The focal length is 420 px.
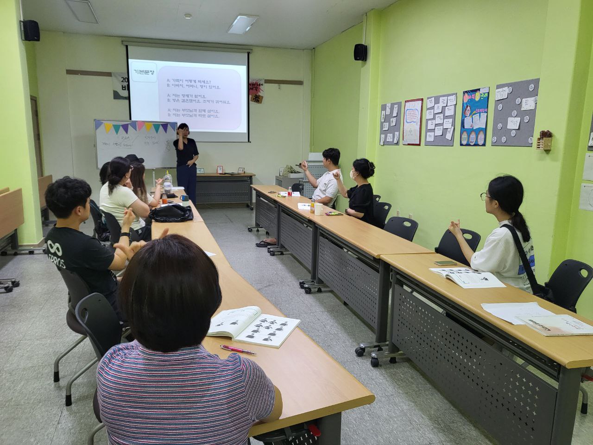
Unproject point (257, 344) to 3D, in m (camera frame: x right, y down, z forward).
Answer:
(-0.15, 0.46, 1.58)

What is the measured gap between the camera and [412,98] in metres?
5.15

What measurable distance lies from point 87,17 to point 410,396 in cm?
668

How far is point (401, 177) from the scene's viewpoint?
5488mm

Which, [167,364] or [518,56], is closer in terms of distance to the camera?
[167,364]

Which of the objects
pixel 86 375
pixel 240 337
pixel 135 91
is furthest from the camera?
pixel 135 91

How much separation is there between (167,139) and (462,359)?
6868mm

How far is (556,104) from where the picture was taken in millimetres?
3141

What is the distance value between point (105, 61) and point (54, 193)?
21.0 ft

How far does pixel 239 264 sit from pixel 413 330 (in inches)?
104

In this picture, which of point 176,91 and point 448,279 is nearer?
point 448,279

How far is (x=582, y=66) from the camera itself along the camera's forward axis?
9.89ft

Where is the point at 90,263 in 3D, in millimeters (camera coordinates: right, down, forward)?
(-1029, 202, 2090)

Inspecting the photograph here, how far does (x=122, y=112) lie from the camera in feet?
25.1

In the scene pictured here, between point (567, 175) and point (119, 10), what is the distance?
19.2 feet

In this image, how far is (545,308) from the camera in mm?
1897

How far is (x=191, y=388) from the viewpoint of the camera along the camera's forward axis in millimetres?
906

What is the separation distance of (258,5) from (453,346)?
16.5ft

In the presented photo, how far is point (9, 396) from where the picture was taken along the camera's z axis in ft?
7.60

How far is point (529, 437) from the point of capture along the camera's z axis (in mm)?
1684

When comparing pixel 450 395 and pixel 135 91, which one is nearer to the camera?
pixel 450 395

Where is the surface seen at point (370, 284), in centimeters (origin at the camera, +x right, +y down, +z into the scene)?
(52, 44, 294)

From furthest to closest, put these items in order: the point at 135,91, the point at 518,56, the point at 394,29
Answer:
the point at 135,91, the point at 394,29, the point at 518,56
